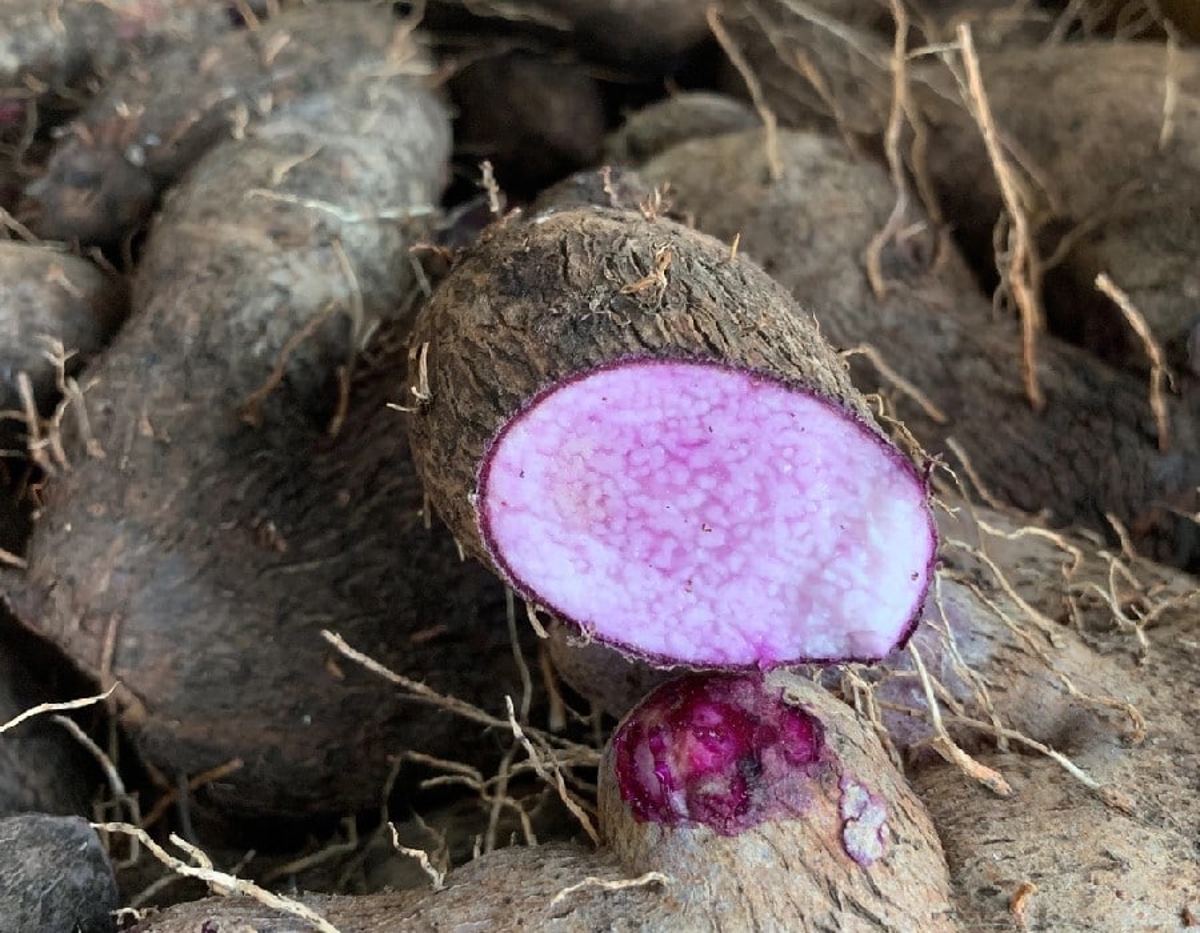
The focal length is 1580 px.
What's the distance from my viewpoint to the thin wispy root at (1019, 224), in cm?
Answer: 33.2 cm
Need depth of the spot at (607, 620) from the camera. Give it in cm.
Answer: 25.9 cm
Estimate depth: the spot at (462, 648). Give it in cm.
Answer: 32.9 cm
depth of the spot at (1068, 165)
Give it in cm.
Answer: 37.3 cm
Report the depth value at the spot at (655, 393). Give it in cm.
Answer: 25.1 cm
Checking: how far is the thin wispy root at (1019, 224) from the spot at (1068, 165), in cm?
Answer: 5.1 cm
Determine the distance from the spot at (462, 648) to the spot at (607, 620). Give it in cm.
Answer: 7.7 cm
